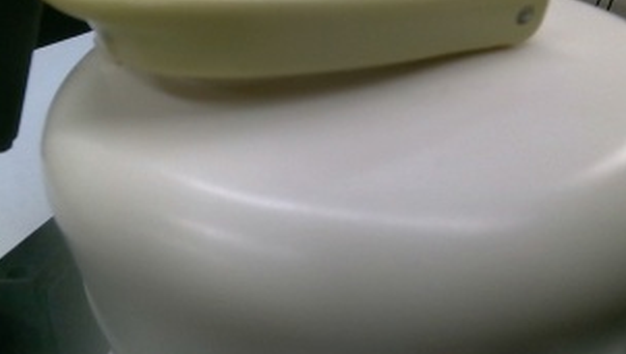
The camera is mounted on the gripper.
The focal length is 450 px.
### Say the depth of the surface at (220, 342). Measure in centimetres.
4.5 cm

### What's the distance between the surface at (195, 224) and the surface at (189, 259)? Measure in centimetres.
0.3 cm

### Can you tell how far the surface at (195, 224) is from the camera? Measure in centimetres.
4.4 cm

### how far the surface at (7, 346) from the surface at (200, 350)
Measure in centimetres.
3.6 cm

